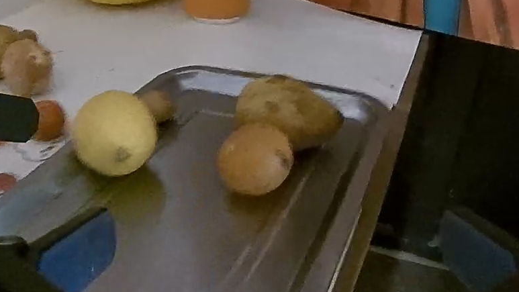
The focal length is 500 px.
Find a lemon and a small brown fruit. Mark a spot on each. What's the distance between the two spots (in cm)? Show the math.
Lemon: pixel (113, 131), depth: about 30.5 cm
Small brown fruit: pixel (255, 159), depth: about 29.8 cm
Offset in the image plane: about 9.2 cm
Depth offset = 30.5 - 29.8 = 0.7 cm
Distance = sqrt(offset in the image plane^2 + depth offset^2) = sqrt(9.2^2 + 0.7^2) = 9.2 cm
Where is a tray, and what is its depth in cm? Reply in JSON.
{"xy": [210, 265], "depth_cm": 26.4}
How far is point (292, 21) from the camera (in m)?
0.609
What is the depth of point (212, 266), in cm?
26.3
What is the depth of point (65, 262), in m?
0.096
